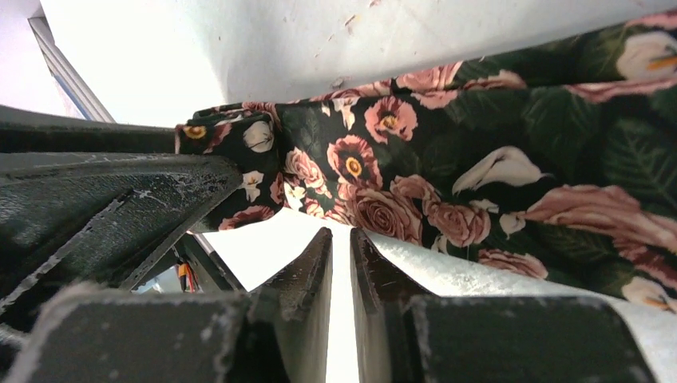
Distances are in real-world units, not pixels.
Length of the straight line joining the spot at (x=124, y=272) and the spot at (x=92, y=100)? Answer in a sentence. The real-world distance between the spot at (x=124, y=272) and the spot at (x=92, y=100) is approximately 14.6 in.
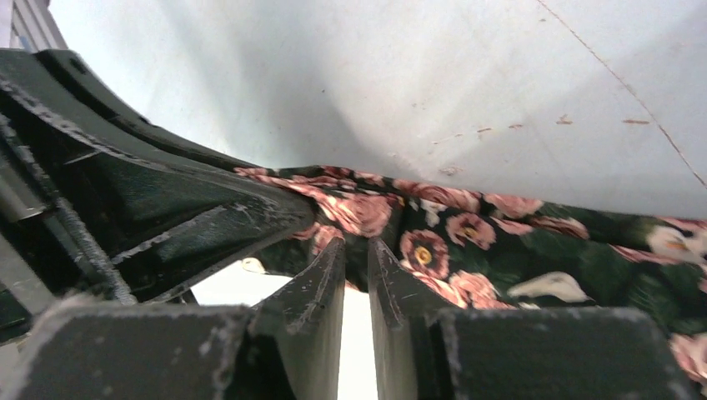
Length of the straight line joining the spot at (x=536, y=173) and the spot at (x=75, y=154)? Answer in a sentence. The real-world distance between the spot at (x=536, y=173) and the spot at (x=75, y=154) is approximately 6.4 in.
